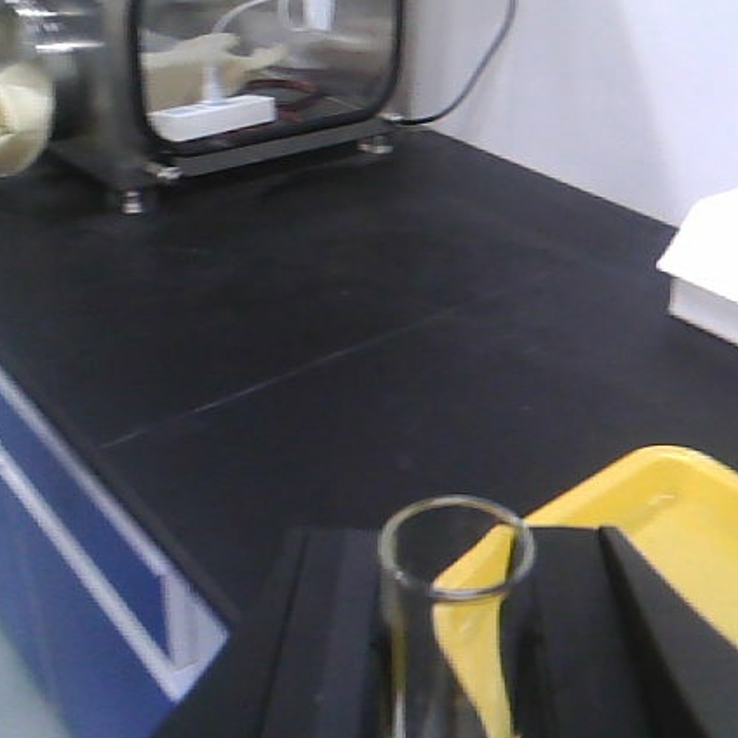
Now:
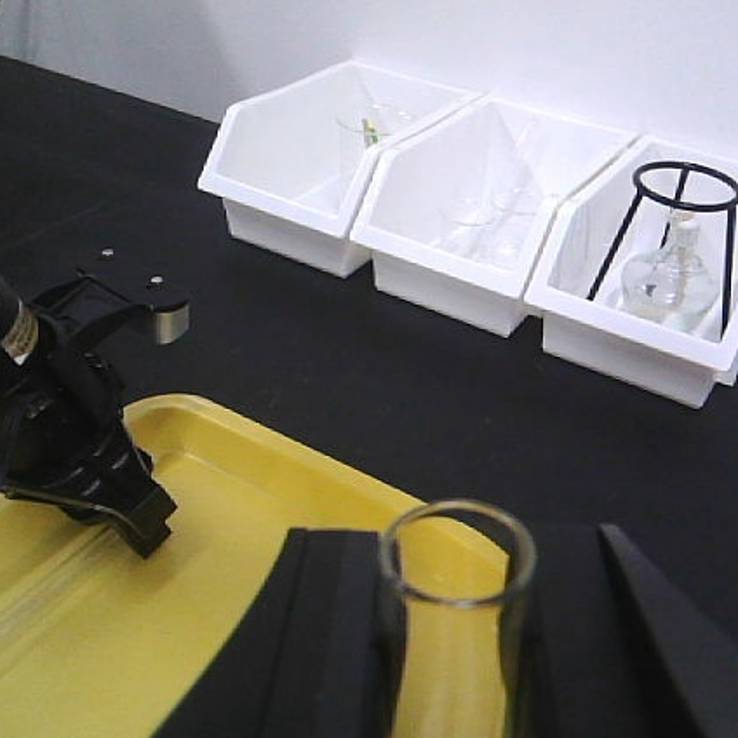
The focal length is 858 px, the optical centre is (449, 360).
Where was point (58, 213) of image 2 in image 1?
[519, 274]
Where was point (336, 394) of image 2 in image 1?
out of view
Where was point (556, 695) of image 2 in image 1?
on the gripper
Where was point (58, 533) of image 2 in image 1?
hidden
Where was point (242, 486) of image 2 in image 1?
[735, 539]
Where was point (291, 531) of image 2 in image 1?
on the gripper
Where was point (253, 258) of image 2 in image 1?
[694, 336]
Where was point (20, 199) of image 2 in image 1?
[486, 258]
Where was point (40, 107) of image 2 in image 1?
[484, 181]
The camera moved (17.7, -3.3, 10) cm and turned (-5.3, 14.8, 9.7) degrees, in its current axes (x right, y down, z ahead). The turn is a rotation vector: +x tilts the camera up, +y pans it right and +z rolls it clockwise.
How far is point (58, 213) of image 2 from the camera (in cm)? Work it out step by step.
In image 1: (519, 274)
Lens distortion: small
With the camera's turn undone = (519, 274) rotated by (5.3, -14.8, -9.7) degrees = (273, 199)
Disparity in x = 273 - 58 = 215 px
Pixels from centre = 273 - 449 = -176 px
Depth = (focal length * move right - pixels from centre * move ahead) / disparity = (858 * 17.7 - (-176) * 10) / 215 = (15186.6 - (-1760)) / 215 = 16946.6 / 215 = 78.8 cm
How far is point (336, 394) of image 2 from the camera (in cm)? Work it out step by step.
In image 1: out of view, so can't triangulate
Depth ≈ 61.3 cm
